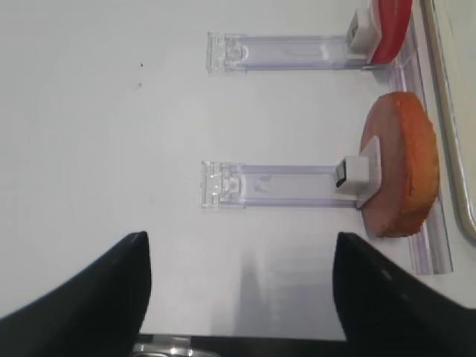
Prompt: Sighting down the gripper, is the tomato slice @ (390,30) within 5 cm of that line? (yes/no)
Response: No.

Prompt: How much farther forward along the approach axis is the tomato slice @ (390,30) than the fingertips? [centimeters]
Response: 18.7 cm.

